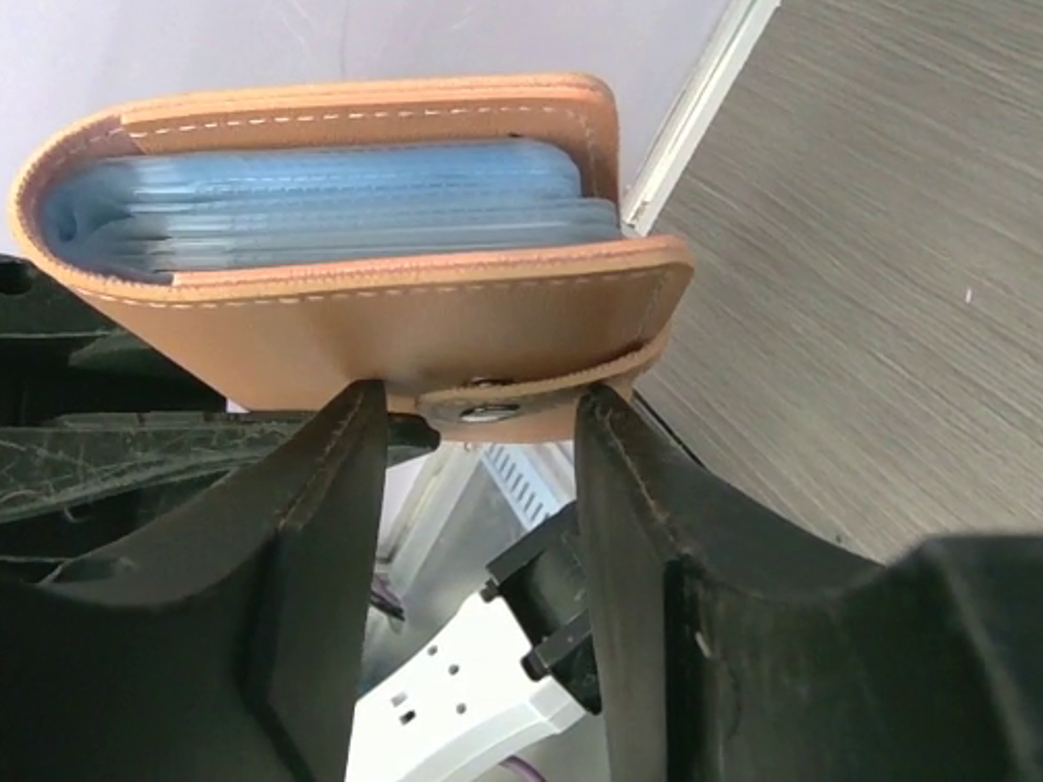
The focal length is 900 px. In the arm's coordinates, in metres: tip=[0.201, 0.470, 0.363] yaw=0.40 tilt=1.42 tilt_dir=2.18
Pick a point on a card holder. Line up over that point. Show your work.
Card holder: at (488, 330)
Where the gripper would land: (505, 411)
Gap right in the image ≈ 0.028 m
Gap up in the image ≈ -0.001 m
Image right, in the arm's axes = (cos(yaw), sin(yaw)) = (cos(0.40), sin(0.40)) = (0.921, 0.389)
Image up, in the arm's axes = (-sin(yaw), cos(yaw)) = (-0.389, 0.921)
Move = gap right * image right + gap up * image up = 0.028 * (0.921, 0.389) + (-0.001) * (-0.389, 0.921) = (0.026, 0.010) m
Goal = tip + move = (0.201, 0.470) + (0.026, 0.010) = (0.227, 0.480) m
Distance to move = sqrt(0.026^2 + 0.010^2) = 0.028 m
Lined up to begin with (within 0.02 m)? 0.028 >= 0.02, so no
